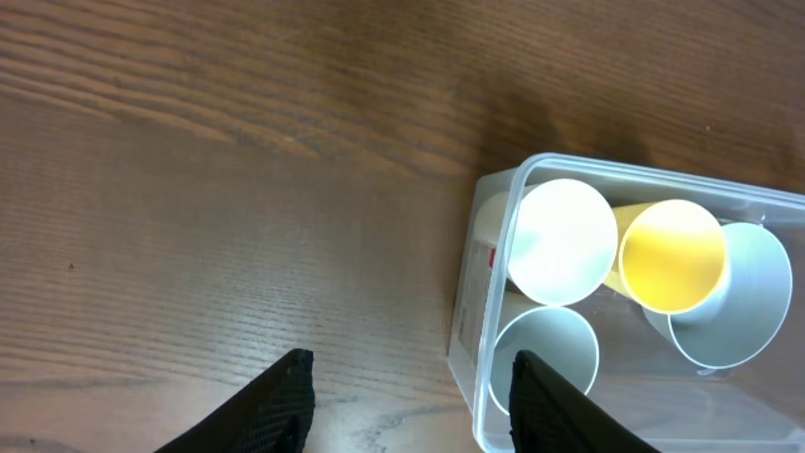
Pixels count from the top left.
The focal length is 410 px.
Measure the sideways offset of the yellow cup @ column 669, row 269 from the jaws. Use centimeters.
Best guess: 18.7 cm to the right.
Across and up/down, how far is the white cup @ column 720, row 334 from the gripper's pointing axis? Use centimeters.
Move 27.3 cm to the right and 16.6 cm down.
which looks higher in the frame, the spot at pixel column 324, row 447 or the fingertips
The fingertips are higher in the frame.
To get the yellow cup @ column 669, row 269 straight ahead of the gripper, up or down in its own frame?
Shift down.
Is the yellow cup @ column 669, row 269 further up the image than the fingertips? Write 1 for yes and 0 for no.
1.
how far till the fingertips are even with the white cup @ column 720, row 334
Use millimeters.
Looks like 205 mm.
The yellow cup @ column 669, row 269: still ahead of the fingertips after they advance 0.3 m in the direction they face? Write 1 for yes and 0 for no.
0
